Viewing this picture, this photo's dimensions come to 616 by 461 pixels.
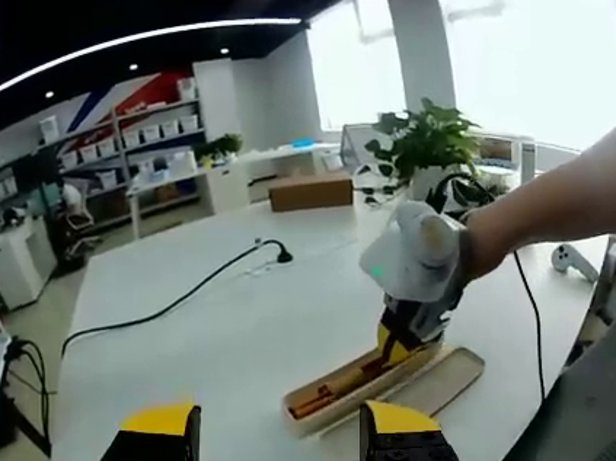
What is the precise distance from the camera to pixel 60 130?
4261mm

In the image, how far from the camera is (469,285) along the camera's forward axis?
20.62 inches

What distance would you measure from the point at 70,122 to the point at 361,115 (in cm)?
524.8

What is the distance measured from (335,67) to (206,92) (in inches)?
104.81

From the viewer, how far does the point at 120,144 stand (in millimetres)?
4719

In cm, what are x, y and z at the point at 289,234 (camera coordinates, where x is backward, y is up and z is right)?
(-88.5, -1.2, -5.5)

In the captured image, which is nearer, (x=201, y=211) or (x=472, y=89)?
(x=472, y=89)

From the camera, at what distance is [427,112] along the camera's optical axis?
995 mm

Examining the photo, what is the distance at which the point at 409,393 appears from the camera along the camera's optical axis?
0.32m

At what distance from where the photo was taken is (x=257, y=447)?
274 millimetres

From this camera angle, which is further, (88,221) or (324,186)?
(88,221)

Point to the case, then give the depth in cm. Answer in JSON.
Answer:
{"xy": [363, 381], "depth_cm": 34.2}

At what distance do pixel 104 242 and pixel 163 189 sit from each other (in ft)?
4.70

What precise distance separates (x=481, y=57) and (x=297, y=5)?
2982 mm

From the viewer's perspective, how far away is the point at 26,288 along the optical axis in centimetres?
234.9

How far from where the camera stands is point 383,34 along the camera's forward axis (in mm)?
3180

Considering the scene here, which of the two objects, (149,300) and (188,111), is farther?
(188,111)

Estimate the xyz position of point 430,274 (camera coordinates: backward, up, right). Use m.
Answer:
(-0.212, -0.030, 0.090)
